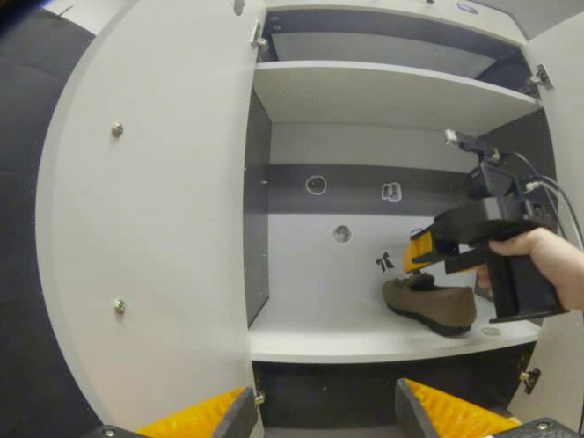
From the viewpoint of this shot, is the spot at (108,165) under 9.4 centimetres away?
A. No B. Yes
A.
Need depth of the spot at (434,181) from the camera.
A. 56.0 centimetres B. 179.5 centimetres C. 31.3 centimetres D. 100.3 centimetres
A.
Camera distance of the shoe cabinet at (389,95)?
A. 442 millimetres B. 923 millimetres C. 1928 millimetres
A.
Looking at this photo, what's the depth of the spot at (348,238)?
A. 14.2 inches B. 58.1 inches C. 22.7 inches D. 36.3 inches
C.
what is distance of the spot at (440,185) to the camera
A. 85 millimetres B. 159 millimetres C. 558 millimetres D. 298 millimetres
C.
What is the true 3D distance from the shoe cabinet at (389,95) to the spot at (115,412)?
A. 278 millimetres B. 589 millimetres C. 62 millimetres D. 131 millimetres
B.
